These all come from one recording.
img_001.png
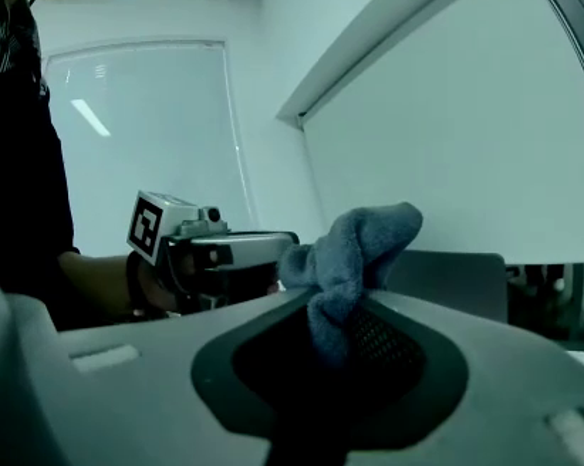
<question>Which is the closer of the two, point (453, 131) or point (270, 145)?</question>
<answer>point (453, 131)</answer>
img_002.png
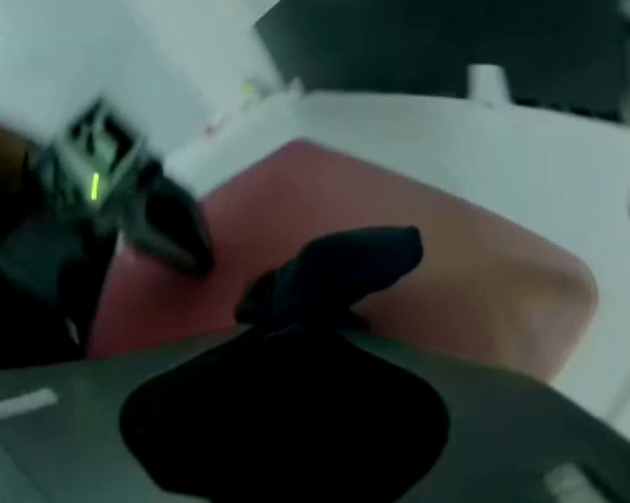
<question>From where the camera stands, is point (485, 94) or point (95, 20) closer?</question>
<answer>point (485, 94)</answer>
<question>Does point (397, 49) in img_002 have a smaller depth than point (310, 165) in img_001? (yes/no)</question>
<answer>Yes.</answer>
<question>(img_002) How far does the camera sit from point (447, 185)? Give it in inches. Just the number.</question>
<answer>8.3</answer>
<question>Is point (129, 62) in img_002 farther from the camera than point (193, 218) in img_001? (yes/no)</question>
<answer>Yes.</answer>
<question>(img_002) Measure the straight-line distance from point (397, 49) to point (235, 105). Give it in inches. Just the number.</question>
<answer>27.5</answer>
